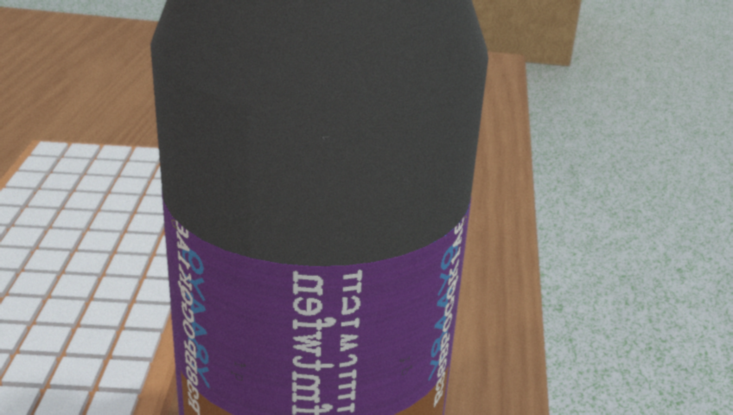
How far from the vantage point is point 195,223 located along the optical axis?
0.190 meters

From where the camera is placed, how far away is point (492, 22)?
9.043 ft

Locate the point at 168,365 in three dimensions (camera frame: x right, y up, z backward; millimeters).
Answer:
(-81, -65, -358)

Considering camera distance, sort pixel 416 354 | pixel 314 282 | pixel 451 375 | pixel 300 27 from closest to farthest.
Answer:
pixel 300 27 < pixel 314 282 < pixel 416 354 < pixel 451 375

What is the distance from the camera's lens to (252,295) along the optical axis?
0.625ft

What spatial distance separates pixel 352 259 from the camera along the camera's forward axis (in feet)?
0.606

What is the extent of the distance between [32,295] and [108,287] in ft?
0.108

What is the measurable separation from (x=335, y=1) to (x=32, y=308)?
0.272m

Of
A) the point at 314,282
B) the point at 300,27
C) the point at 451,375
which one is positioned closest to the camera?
the point at 300,27

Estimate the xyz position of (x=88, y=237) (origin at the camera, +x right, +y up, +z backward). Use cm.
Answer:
(-13.8, -1.5, -43.2)

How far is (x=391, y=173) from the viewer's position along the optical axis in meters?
0.177

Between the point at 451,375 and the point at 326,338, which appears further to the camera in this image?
the point at 451,375

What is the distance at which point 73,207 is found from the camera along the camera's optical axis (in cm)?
45.6

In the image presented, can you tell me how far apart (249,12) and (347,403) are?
94 mm

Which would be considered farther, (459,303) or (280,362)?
(459,303)

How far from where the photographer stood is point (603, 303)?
168.9 cm

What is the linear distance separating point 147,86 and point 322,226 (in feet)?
1.622

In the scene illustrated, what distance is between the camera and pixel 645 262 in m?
1.822

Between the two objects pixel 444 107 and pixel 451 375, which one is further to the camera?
pixel 451 375

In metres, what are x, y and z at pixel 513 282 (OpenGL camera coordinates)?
(0.075, -0.038, -0.447)

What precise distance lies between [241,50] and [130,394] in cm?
21.0

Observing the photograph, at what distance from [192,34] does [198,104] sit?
14mm

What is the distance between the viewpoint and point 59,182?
0.478 m
